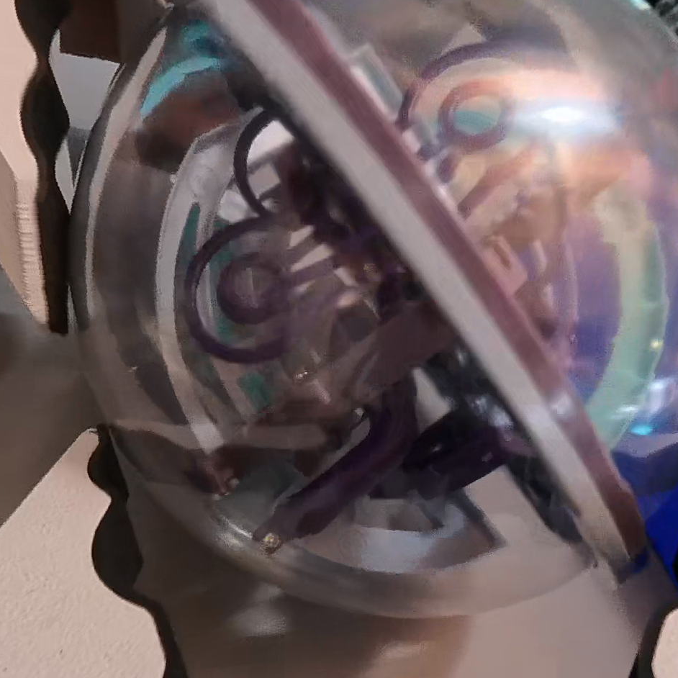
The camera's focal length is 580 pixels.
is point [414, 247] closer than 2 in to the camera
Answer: No
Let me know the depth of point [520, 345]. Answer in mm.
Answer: 73 mm
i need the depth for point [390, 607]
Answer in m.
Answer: 0.102 m
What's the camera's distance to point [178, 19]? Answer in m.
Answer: 0.110 m
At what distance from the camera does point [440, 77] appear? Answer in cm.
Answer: 9.0 cm
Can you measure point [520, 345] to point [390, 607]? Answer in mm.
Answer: 60 mm
